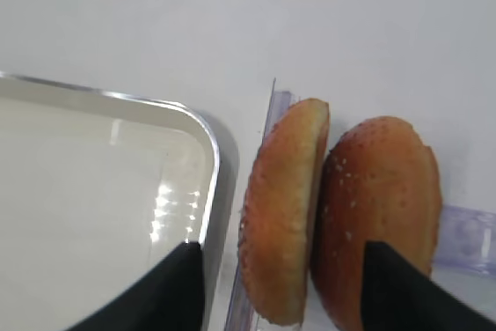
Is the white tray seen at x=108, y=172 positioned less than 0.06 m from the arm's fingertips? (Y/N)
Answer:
N.
